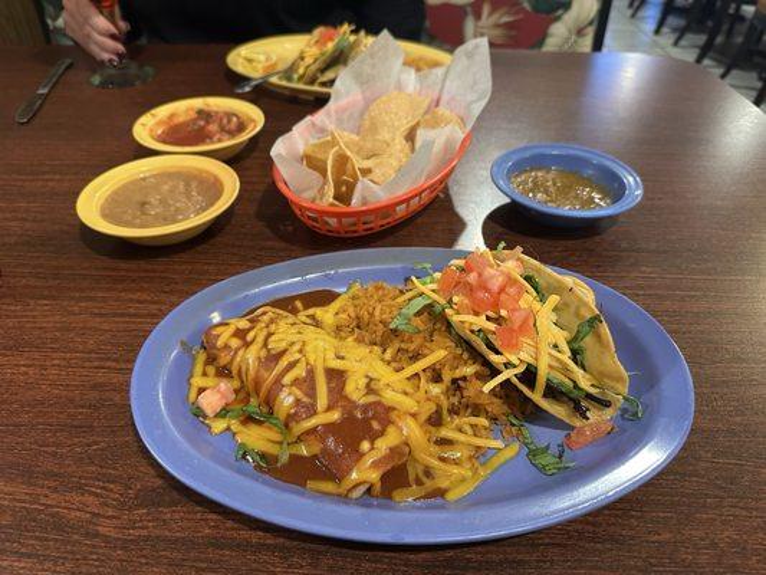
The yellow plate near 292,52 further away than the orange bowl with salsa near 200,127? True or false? true
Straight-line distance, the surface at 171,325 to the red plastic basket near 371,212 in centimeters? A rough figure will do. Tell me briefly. About 17 cm.
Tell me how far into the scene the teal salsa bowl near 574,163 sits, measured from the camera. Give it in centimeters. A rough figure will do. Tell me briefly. About 69 cm from the camera.
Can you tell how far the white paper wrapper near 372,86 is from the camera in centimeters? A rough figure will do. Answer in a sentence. Its depth is about 75 cm.
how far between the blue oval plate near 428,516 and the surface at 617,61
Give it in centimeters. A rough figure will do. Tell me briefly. approx 66 cm
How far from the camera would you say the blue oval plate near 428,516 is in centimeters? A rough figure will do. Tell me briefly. Depth: 46 cm.
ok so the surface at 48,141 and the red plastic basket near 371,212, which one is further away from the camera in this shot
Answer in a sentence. The surface at 48,141 is further away.
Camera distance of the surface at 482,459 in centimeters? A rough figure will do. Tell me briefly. Roughly 50 cm from the viewpoint.
